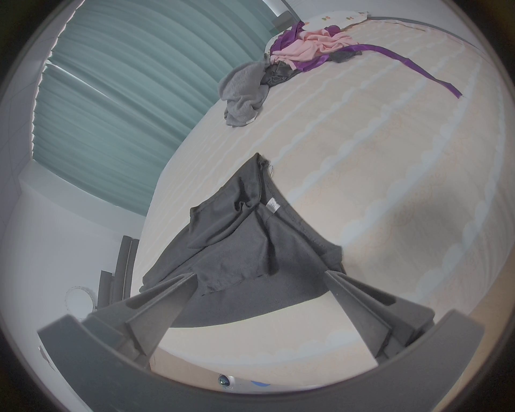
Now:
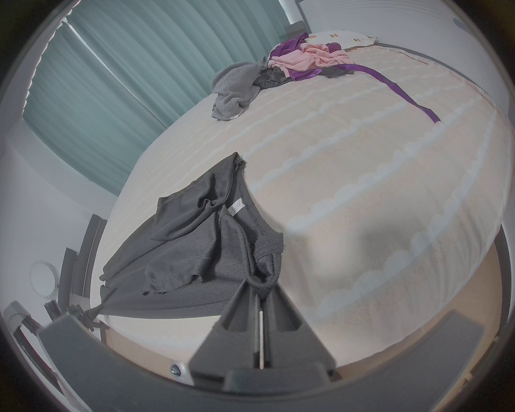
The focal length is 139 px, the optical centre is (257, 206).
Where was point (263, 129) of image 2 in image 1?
[287, 129]
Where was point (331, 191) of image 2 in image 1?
[382, 190]
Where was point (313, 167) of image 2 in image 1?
[357, 164]
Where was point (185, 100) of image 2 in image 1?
[192, 112]
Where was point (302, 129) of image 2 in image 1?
[331, 122]
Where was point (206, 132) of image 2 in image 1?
[224, 141]
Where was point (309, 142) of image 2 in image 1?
[344, 137]
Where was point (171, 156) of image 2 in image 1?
[193, 171]
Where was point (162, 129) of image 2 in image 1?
[177, 144]
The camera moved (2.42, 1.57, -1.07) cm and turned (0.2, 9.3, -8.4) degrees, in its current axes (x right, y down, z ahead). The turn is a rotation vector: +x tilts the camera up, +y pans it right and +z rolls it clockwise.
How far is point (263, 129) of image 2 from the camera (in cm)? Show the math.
Match in image 1: (287, 129)
Lens distortion: too large to triangulate
Depth ≈ 23.7 cm
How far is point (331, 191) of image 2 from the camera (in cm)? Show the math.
Match in image 1: (382, 190)
Lens distortion: too large to triangulate
Depth ≈ 12.9 cm
